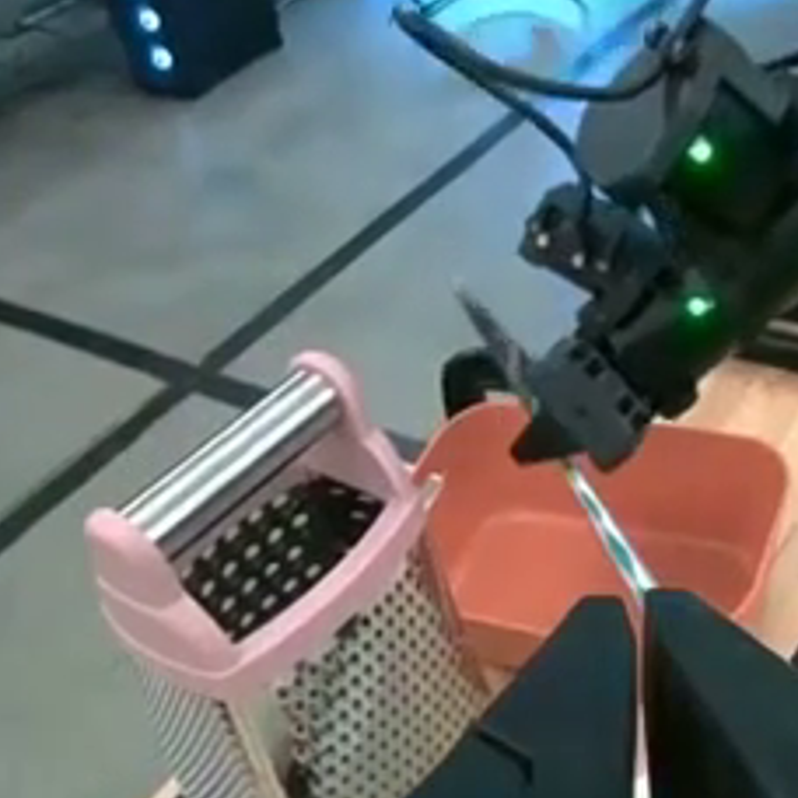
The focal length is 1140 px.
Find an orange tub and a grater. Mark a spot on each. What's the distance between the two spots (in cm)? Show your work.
Orange tub: pixel (698, 491), depth: about 65.5 cm
Grater: pixel (271, 593), depth: about 43.1 cm
Gap across the image: about 19.6 cm
Depth gap = 65.5 - 43.1 = 22.4 cm
Total distance = sqrt(gap across the image^2 + depth gap^2) = sqrt(19.6^2 + 22.4^2) = 29.8 cm
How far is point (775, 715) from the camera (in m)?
0.078
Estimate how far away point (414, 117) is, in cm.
325.9
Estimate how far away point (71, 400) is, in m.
2.398
